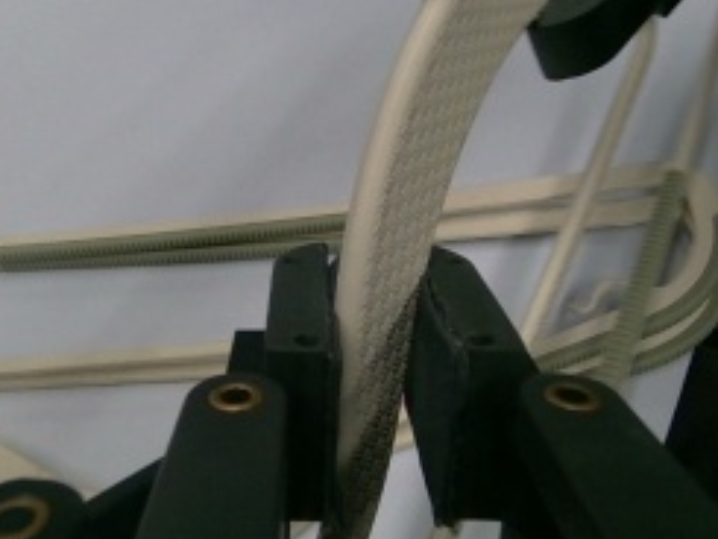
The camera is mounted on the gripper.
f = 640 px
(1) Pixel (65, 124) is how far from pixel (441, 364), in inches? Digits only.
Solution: 10.7
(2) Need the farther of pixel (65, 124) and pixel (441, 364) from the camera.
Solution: pixel (65, 124)
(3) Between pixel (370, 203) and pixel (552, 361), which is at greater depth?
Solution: pixel (552, 361)
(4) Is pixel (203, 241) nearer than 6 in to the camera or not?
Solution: no
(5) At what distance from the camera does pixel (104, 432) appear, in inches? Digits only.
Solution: 8.2
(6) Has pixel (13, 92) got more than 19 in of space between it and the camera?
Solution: no
